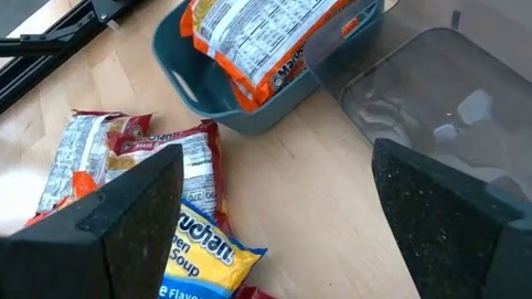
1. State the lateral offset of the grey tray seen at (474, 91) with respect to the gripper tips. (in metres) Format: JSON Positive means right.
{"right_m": 0.173}
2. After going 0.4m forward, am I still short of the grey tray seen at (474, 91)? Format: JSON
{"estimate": false}
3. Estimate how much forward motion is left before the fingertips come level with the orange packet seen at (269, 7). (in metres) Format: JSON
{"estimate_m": 0.216}
